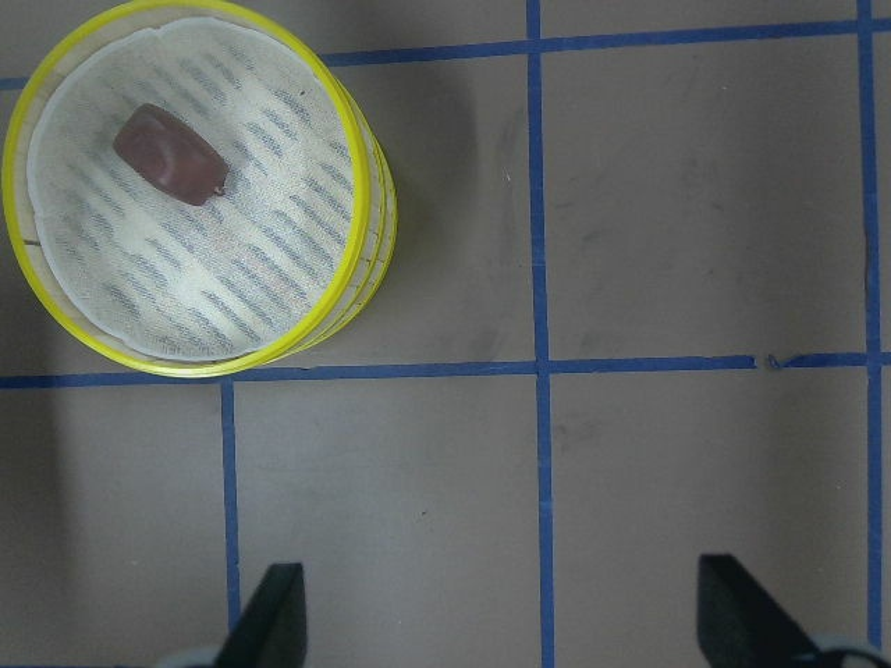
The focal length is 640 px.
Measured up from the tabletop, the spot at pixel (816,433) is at 0.0in.
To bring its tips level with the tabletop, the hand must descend 12.7in.
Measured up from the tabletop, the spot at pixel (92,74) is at 4.1in.
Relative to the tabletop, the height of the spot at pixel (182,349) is 3.5in.
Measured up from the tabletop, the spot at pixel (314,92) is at 3.6in.
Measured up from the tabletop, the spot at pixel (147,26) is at 4.4in.
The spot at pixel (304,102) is 3.6in above the tabletop.
